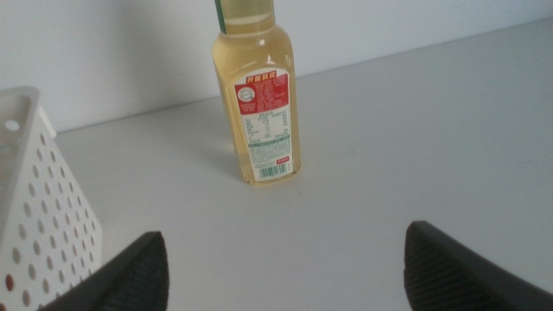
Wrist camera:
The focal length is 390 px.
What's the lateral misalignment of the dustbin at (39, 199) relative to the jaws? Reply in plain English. About 5.7 inches left.
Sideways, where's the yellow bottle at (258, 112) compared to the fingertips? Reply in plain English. 0.7 inches left, approximately.
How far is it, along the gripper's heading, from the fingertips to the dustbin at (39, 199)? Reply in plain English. About 4.3 inches, forward only.
